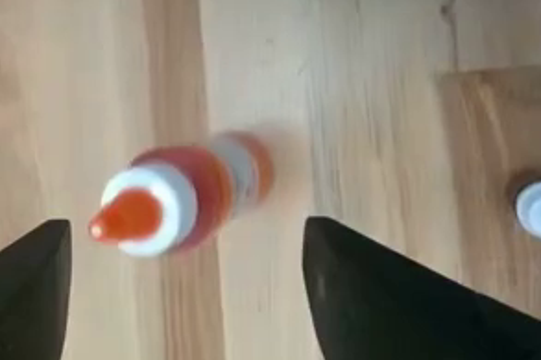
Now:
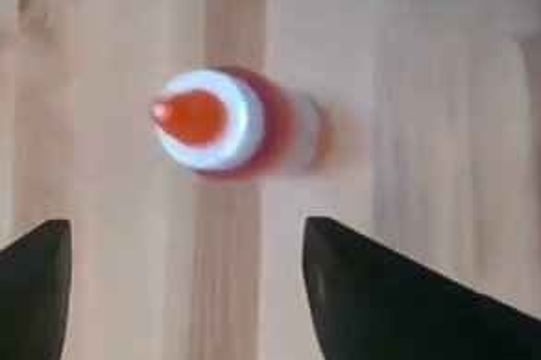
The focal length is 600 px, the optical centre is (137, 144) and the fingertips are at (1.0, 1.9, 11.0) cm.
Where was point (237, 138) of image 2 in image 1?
[174, 223]
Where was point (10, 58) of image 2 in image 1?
out of view
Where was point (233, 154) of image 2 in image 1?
[173, 237]
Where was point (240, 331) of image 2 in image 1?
[209, 351]
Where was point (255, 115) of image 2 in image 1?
[188, 202]
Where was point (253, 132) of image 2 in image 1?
[187, 218]
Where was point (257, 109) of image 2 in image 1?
[189, 196]
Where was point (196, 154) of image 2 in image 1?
[139, 245]
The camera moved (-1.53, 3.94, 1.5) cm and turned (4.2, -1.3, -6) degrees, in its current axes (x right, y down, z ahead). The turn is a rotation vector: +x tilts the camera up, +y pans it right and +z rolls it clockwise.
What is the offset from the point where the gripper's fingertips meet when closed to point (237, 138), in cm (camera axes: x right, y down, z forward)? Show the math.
In image 1: (174, 223)
Lens distortion: small
With the camera's turn undone = (174, 223) rotated by (-4.2, 1.3, 6) degrees = (177, 273)
Shift in y = 273 - 138 = 135 px
Pixels from centre = 273 - 144 = 129 px
Depth = (focal length * move down - pixels from centre * move ahead) / shift = (600 * 3.94 - 129 * 1.5) / 135 = (2364 - 193.5) / 135 = 2170.5 / 135 = 16.1 cm
Right of the camera = (x - centre x) * depth / focal length = (237 - 137) * 16.1 / 600 = 2.7 cm
Down from the camera = (y - centre y) * depth / focal length = (138 - 144) * 16.1 / 600 = -0.2 cm
From the fingertips = (right, down, depth) - fingertips = (2.7, -0.2, 16.1) - (1.0, 1.9, 11.0) = (1.7, -2.1, 5.1) cm
Would closing now pinch that exact spot? no
